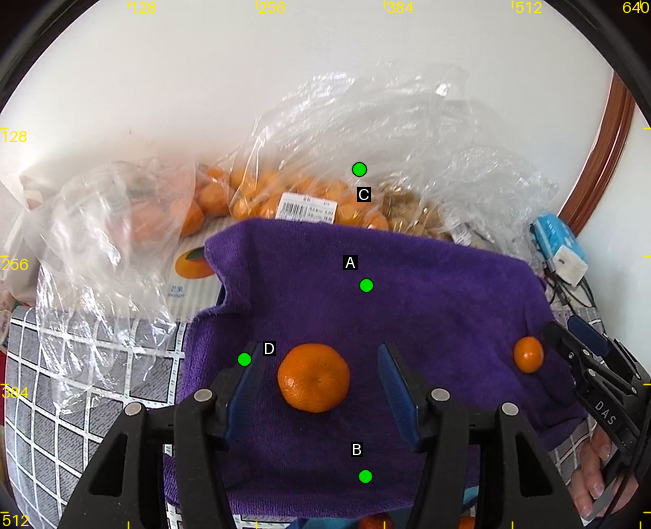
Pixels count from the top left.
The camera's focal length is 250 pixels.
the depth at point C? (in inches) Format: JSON {"estimate_in": 10.1}
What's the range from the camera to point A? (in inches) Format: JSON {"estimate_in": 8.4}
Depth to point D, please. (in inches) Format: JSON {"estimate_in": 3.8}
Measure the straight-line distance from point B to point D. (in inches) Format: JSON {"estimate_in": 4.4}
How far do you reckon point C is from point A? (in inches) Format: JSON {"estimate_in": 5.3}
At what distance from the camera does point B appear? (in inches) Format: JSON {"estimate_in": 4.7}
